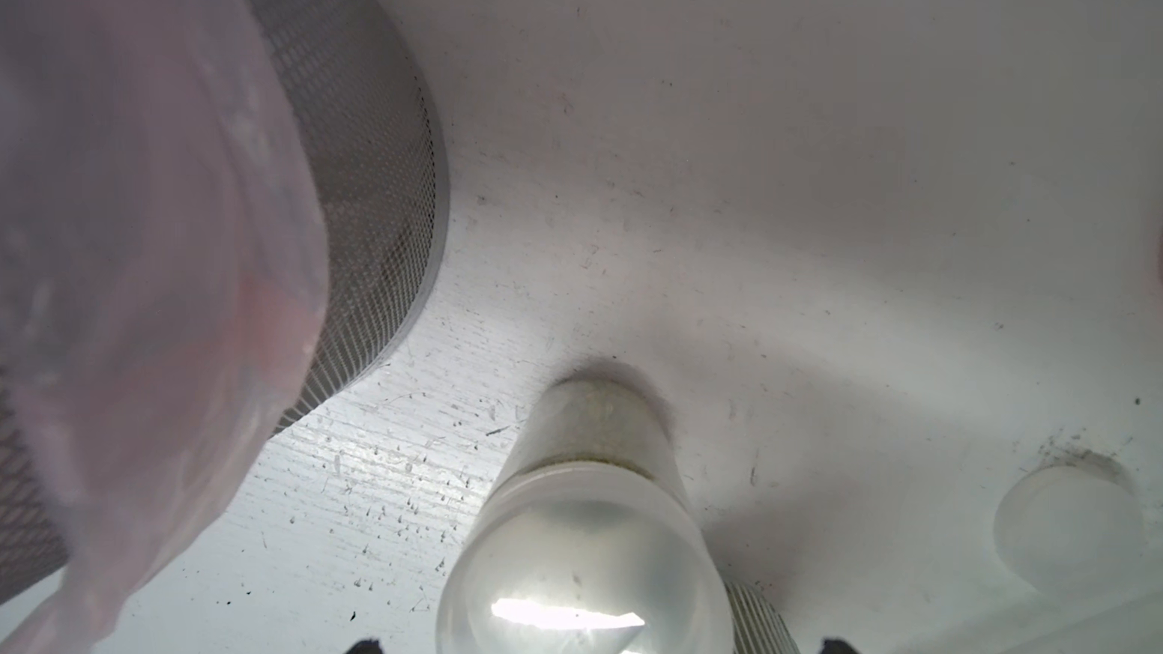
Q: Were the short jar swapped with the small translucent cap at (1065, 527), would the short jar move toward the left side of the frame?
A: no
Q: Suppose the small translucent cap at (1065, 527) got nudged directly toward the short jar. Would it move to the right or left in the image?
A: left
Q: Suppose a person claims the small translucent cap at (1065, 527) is farther from the lens than the short jar. Is that person right or wrong?
A: right
